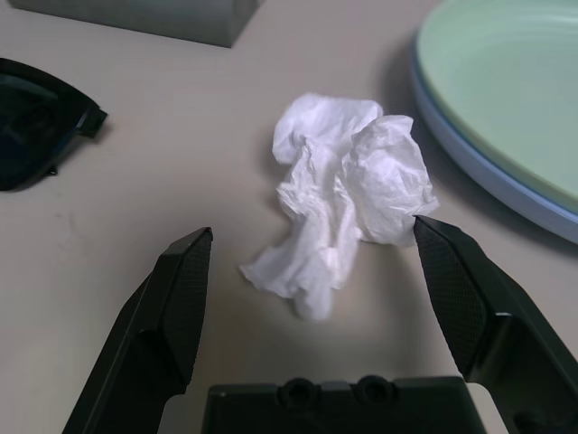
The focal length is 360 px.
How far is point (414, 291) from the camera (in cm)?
13.1
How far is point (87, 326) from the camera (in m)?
0.12
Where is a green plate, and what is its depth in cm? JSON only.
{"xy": [498, 59], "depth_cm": 21.3}
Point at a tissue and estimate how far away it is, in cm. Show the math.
Pixel: (356, 184)
Opposite edges: (318, 320), (373, 101)
Size in pixels = √((373 − 318)² + (320 − 101)²) = 226 px
Actual size ≈ 8.2 cm
Depth = focal length × actual size / size in pixels = 360 × 8.2 / 226 = 13.1 cm
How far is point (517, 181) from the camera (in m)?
0.13
